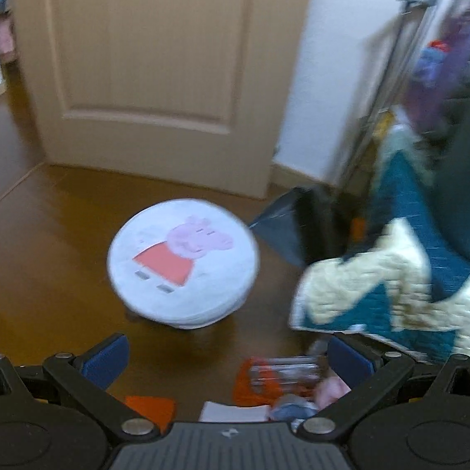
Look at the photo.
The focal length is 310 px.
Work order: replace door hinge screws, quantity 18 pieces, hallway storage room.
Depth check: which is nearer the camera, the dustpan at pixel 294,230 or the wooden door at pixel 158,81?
wooden door
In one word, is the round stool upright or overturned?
Upright
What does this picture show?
A robot gripper's view of a room shows a round white stool with a pink cartoon pig on it, a light wooden door behind it, and assorted items on the floor, including a blue and cream fabric item.
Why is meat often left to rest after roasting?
Resting lets the juices settle back through the meat so it stays moist when cut.
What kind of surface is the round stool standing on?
It is standing on a brown, slightly shiny floor.
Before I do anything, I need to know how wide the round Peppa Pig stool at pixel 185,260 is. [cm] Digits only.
27.9
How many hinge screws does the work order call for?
The work order calls for 18 pieces.
